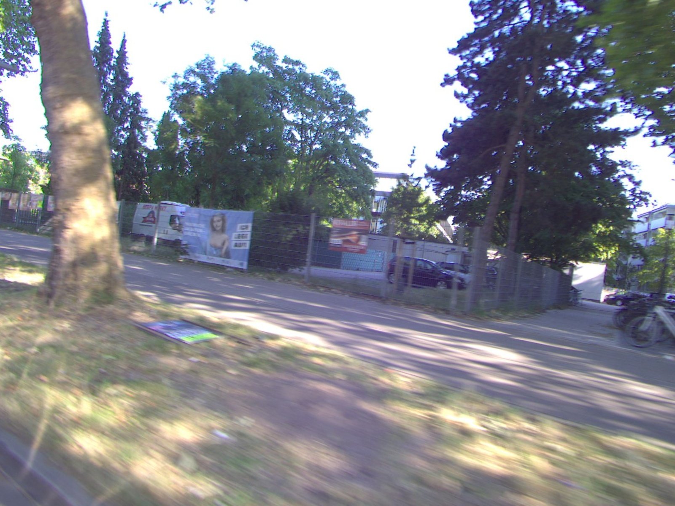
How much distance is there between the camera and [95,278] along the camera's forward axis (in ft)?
17.9

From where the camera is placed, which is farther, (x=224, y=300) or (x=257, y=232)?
(x=257, y=232)

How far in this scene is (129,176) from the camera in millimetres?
30789

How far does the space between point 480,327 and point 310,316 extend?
3.39m

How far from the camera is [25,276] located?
8.00m

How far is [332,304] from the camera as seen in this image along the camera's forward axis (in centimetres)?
888

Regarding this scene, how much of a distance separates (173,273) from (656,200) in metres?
27.8

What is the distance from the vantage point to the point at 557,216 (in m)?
18.5

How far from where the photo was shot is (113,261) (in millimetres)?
5674

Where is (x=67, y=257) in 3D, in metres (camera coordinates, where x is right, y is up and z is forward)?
(-3.33, -0.05, 5.41)

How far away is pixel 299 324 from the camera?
21.2 feet

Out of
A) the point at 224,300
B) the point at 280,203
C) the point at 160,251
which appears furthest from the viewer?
the point at 160,251

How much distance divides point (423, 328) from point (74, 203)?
5423mm

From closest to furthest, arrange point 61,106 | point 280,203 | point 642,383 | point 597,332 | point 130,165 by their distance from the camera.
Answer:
point 642,383 → point 61,106 → point 597,332 → point 280,203 → point 130,165

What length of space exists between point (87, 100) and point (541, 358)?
6956 mm

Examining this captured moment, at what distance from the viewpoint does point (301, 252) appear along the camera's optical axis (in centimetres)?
1462

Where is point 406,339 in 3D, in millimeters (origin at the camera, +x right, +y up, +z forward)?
(1061, -1262, 6236)

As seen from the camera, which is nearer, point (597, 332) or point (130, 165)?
point (597, 332)

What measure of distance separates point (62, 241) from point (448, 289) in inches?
605

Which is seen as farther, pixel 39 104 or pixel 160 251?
pixel 160 251

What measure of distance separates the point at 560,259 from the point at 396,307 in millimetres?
23465

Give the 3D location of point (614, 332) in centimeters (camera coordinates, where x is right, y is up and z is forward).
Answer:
(791, -218, 1128)

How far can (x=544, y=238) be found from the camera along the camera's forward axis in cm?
2223
